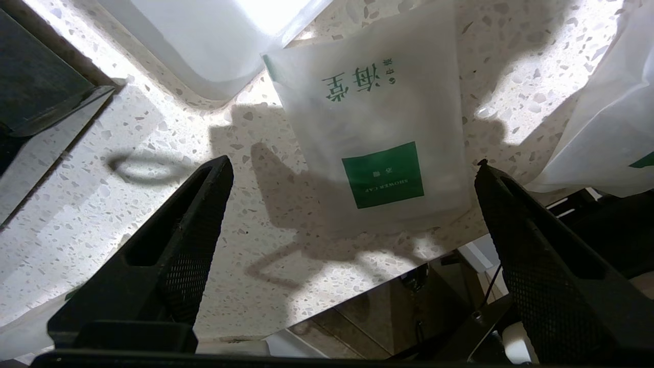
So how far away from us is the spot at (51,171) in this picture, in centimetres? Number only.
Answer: 17.0
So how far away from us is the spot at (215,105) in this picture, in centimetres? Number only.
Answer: 14.4
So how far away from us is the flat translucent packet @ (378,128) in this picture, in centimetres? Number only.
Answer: 12.5
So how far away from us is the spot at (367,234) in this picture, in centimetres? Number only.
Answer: 17.5
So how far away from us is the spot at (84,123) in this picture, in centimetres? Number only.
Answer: 14.5
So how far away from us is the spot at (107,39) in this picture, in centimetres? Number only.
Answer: 13.0
